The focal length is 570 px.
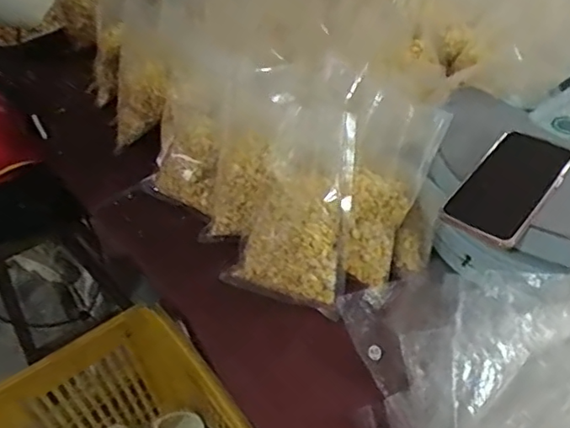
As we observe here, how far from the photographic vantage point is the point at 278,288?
0.650 m

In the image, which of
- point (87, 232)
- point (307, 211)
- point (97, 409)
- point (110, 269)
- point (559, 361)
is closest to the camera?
point (559, 361)

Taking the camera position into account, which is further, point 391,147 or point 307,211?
point 391,147

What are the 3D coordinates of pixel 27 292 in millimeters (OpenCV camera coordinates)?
(-612, 187, 1362)

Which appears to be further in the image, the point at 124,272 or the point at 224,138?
the point at 124,272

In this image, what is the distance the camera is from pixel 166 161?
754mm

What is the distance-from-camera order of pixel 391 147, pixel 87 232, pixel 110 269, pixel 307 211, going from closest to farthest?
pixel 307 211, pixel 391 147, pixel 87 232, pixel 110 269

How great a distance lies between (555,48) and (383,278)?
434 mm

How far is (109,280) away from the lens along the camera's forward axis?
127.9cm

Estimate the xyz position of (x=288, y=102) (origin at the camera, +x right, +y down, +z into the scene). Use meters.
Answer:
(0.004, -0.128, 0.646)

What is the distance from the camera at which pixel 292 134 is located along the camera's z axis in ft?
2.145

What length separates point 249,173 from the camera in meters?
0.653

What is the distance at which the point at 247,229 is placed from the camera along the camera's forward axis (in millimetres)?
687

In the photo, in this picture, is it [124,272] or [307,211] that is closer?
[307,211]

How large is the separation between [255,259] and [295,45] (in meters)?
0.285

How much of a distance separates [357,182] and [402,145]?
90 millimetres

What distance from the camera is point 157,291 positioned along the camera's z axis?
4.377 feet

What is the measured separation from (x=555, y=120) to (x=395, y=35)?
24.2 cm

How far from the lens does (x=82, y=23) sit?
102.1 centimetres

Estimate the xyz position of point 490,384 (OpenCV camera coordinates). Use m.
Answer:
(0.186, 0.155, 0.507)

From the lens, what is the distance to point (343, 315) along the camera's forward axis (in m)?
0.603

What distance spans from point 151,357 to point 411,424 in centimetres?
59.3

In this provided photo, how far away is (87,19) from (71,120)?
0.642ft
